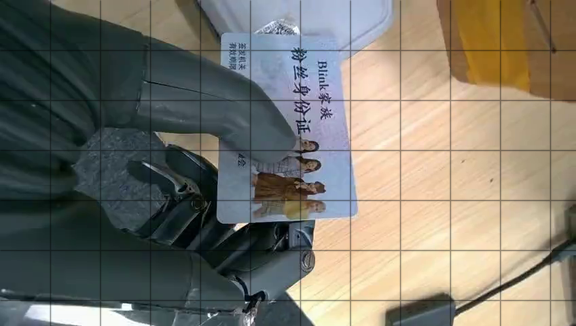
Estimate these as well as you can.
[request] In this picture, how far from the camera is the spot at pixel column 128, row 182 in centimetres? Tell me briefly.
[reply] Along the camera's viewing axis, the spot at pixel column 128, row 182 is 102.1 cm out.
